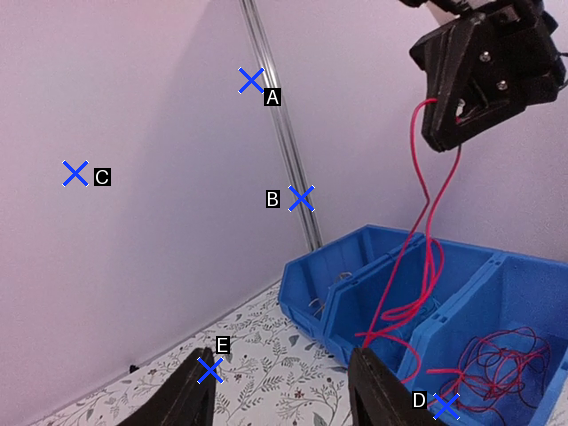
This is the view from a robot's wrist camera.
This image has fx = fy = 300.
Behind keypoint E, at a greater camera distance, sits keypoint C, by 374 millimeters.
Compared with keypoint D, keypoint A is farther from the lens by 515 millimeters.
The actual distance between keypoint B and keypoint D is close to 652 millimeters.
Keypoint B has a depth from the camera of 823 millimeters.
